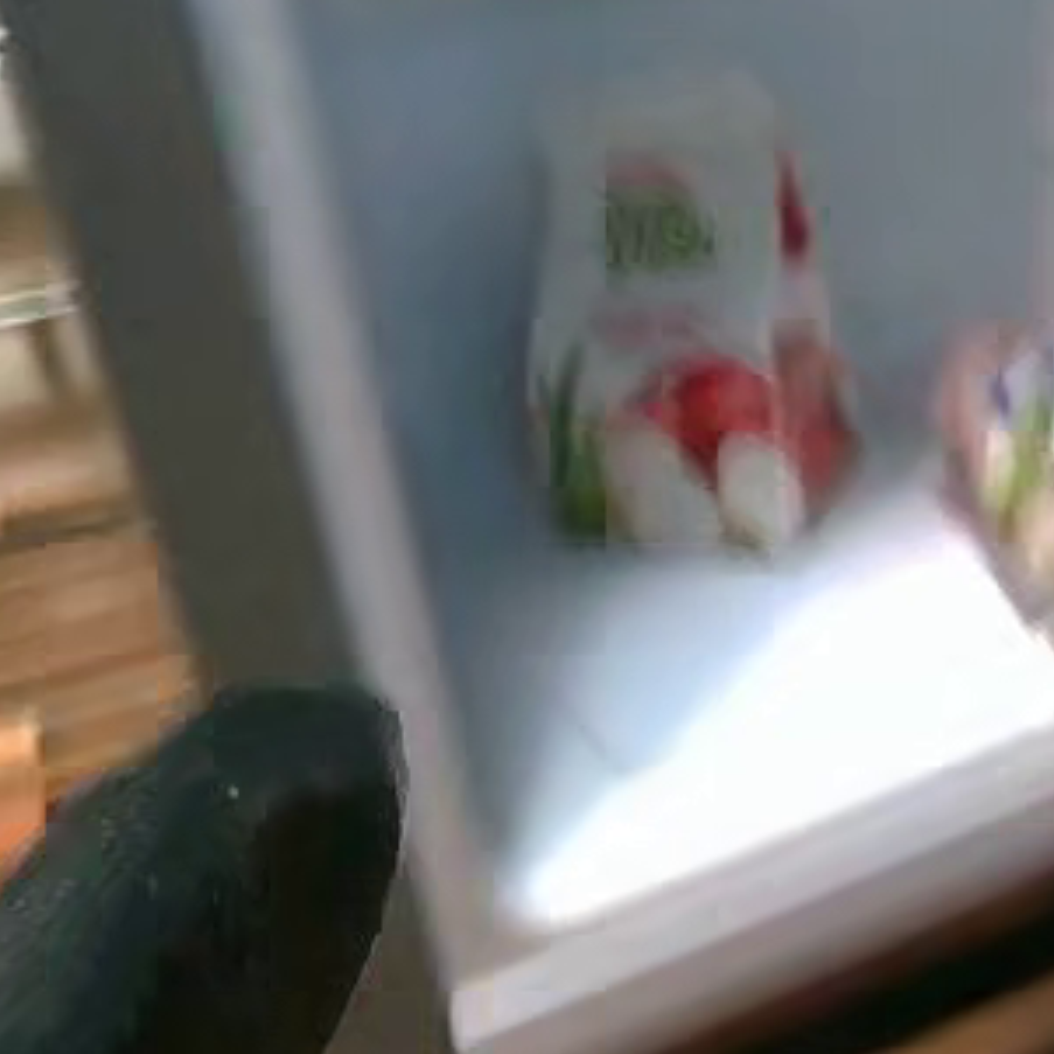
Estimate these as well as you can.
Looking at the small red-and-white carton, how wide is it? Use a full sentence.

In reality, the small red-and-white carton is 0.077 meters wide.

How long would the small red-and-white carton be if I held it up to a ruler? Use a full sentence.

Taking its longest dimension, the small red-and-white carton measures about 0.121 meters.

The small red-and-white carton is how far from the camera? Use a full sentence.

The small red-and-white carton sits 0.356 meters from the camera.

